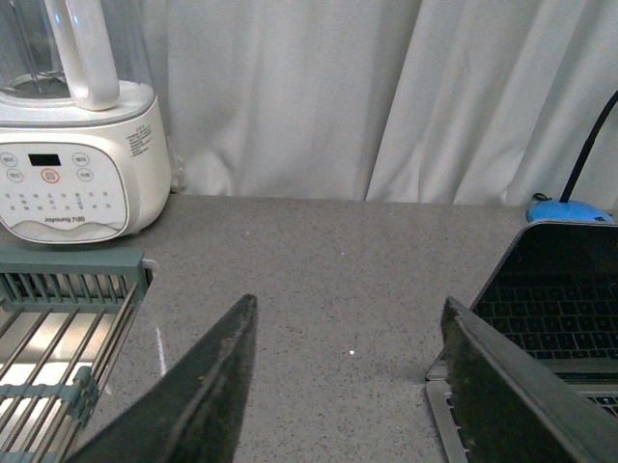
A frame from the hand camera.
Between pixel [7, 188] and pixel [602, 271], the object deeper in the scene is pixel [7, 188].
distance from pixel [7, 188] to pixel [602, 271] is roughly 568 mm
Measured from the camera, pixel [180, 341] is 393 mm away.
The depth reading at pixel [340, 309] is 447 mm.
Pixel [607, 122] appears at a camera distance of 607 mm.
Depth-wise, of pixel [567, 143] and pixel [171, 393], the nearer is pixel [171, 393].
